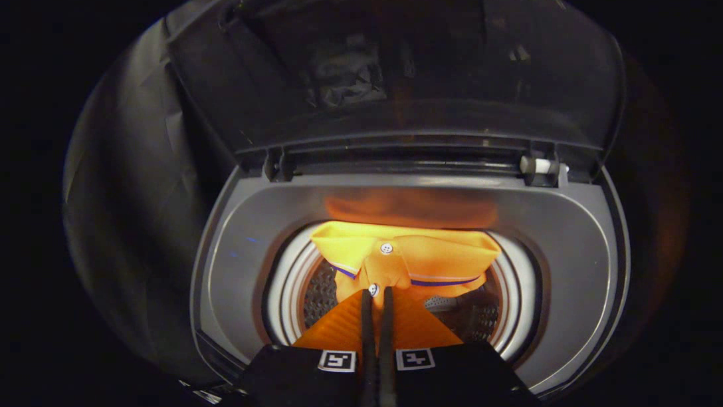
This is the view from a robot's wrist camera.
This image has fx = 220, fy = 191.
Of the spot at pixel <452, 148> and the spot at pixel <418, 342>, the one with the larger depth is the spot at pixel <452, 148>.
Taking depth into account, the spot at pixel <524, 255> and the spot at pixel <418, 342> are 13.5 cm apart.
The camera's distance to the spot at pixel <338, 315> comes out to 10.9 cm.
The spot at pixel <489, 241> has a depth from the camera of 15.8 cm.
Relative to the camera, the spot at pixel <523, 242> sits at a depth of 14.4 cm.
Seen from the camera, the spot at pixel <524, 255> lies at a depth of 14.4 cm.
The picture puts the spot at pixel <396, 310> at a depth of 11.2 cm.
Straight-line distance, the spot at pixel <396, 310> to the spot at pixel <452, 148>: 12.4 cm.
